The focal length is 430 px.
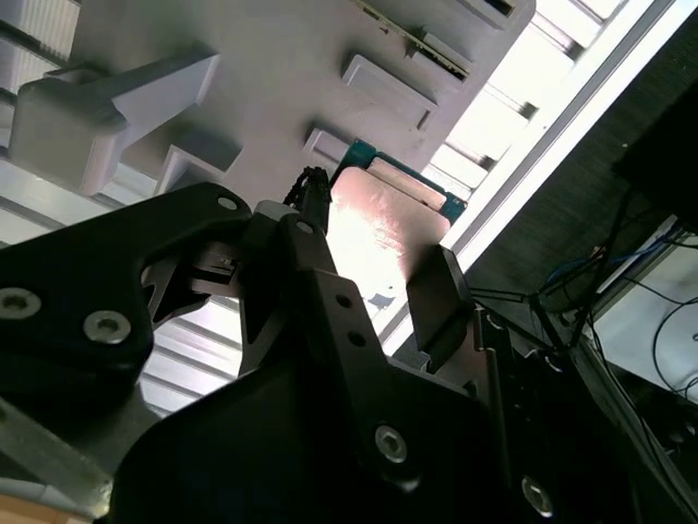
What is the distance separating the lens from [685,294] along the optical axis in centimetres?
118.5

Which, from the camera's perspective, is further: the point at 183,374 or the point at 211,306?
the point at 183,374

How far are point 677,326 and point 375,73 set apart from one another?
55.91 inches

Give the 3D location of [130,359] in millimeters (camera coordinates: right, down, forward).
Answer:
(-32, 15, 63)

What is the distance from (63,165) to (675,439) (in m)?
2.141

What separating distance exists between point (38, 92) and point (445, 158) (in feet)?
0.729

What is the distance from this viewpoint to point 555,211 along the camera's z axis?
121.5 cm

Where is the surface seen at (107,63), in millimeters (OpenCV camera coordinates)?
(-142, -115, 253)

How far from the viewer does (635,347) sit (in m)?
1.293

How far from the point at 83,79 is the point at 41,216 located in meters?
0.128

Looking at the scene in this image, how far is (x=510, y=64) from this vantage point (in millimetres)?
253

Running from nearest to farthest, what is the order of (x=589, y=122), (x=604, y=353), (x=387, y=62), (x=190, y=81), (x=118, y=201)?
(x=190, y=81)
(x=387, y=62)
(x=589, y=122)
(x=118, y=201)
(x=604, y=353)

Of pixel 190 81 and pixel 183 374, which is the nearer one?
pixel 190 81

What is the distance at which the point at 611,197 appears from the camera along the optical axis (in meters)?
1.186

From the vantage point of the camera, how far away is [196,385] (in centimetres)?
40.4

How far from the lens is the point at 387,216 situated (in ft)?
0.477

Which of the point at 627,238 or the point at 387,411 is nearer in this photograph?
the point at 387,411

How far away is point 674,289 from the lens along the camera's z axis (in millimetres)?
1178

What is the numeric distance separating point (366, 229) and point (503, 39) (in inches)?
6.58

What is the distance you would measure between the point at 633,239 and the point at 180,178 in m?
1.321

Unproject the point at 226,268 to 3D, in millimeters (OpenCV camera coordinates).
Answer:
(-31, 2, 111)

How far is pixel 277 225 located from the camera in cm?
11.4

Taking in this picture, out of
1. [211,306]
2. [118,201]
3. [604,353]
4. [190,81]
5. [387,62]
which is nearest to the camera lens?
[190,81]
